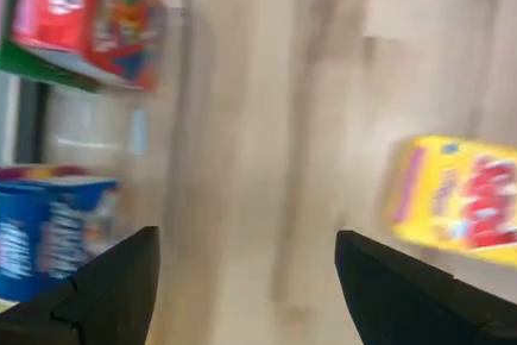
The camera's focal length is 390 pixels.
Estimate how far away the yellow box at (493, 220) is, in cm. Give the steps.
Actual size ≈ 7.3 cm
Edges: (485, 259), (508, 149)
Size in the image = √((508 - 485)² + (259 - 149)²) = 112 px
Distance = focal length × actual size / size in the image = 390 × 7.3 / 112 = 25.4 cm
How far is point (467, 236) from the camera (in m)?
0.25
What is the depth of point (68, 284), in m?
0.07
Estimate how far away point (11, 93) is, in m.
0.36
